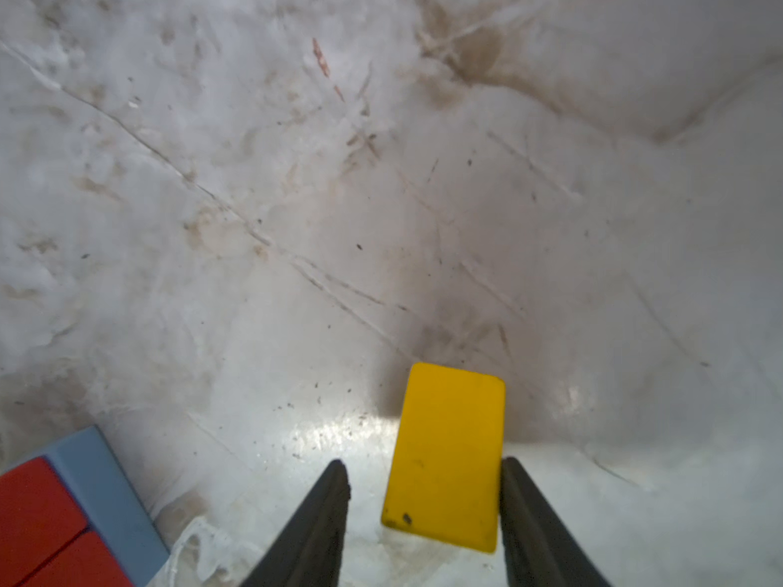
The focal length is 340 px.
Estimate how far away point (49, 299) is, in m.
0.123
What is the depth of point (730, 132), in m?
0.082
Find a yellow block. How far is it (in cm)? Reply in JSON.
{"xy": [446, 465], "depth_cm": 8.9}
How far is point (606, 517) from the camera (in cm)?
10.7
